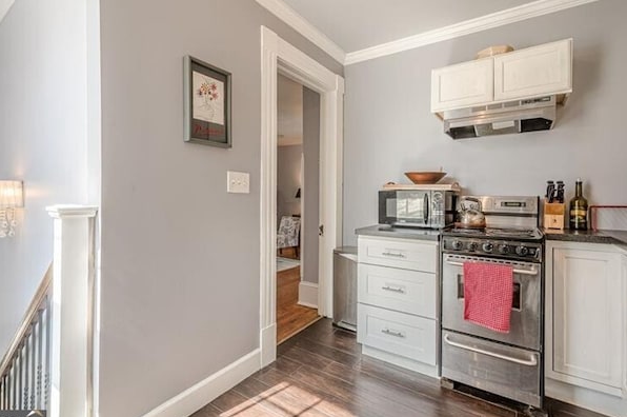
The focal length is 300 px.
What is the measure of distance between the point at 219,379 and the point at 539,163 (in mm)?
2728

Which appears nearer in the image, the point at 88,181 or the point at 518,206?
the point at 88,181

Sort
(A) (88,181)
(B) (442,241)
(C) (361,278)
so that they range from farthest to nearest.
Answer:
(C) (361,278), (B) (442,241), (A) (88,181)

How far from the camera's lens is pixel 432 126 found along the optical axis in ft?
8.84

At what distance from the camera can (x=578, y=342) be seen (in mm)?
1708

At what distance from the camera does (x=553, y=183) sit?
2.16 m

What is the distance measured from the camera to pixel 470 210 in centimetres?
233

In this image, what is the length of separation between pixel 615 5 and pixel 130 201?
10.8 feet

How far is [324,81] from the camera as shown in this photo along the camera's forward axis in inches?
112

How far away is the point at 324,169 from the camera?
10.3 feet

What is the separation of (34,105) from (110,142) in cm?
156

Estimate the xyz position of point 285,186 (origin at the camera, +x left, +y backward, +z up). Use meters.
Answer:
(0.72, -7.84, 0.57)

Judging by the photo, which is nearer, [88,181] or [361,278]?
[88,181]

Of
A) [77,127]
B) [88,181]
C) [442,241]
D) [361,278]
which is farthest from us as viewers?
[361,278]

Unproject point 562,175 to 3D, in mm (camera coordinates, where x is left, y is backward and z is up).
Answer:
(-1844, -2185, 247)

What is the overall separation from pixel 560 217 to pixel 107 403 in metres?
2.76

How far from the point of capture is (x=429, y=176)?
8.03ft

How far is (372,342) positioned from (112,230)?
6.15 feet

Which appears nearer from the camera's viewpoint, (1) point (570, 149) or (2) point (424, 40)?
(1) point (570, 149)

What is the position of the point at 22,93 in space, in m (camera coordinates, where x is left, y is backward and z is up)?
(2.37, -2.47, 0.94)

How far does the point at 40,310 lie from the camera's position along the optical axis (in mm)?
1570

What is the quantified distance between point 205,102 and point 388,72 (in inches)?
76.3

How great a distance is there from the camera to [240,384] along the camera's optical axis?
1.97 meters
